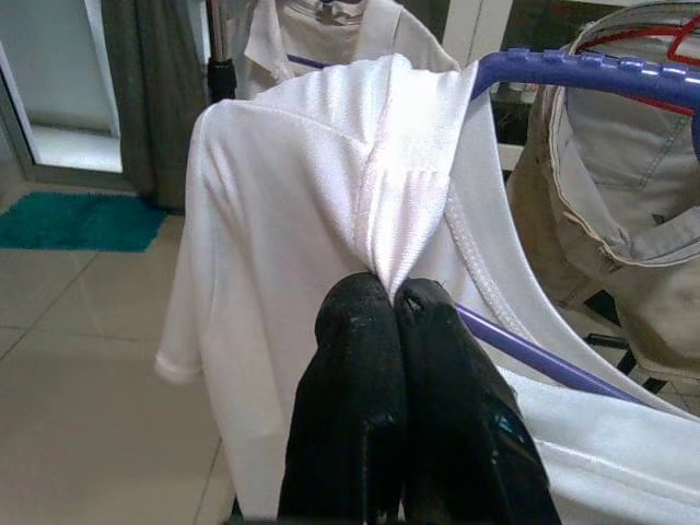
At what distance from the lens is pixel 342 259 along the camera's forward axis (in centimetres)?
11.8

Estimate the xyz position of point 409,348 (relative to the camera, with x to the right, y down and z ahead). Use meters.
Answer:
(0.009, 0.014, 0.073)

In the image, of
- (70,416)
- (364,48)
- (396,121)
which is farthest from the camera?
(70,416)

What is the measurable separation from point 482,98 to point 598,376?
0.287 ft

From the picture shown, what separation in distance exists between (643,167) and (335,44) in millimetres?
447

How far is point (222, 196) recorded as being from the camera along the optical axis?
157 millimetres

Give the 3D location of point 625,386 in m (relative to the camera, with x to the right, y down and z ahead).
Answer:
(0.077, 0.035, 0.126)

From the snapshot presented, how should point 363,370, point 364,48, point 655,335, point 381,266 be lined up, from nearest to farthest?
point 363,370, point 381,266, point 364,48, point 655,335

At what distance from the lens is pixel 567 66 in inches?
4.89

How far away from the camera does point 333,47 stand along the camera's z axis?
46.7cm

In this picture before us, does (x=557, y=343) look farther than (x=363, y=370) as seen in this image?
Yes

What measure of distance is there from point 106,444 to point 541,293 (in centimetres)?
95.0

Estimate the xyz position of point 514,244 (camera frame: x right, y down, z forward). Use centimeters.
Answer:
(4.7, -0.6, 13.2)

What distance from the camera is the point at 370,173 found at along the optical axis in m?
0.111

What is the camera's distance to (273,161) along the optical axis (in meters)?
0.138

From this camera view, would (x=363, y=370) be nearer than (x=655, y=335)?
Yes

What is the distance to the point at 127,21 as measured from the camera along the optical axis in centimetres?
104.9

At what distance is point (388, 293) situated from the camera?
90 mm

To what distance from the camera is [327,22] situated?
1.510ft

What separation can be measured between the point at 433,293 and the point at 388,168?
41mm

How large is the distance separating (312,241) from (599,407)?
0.289 feet

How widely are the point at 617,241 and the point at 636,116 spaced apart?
0.178 meters
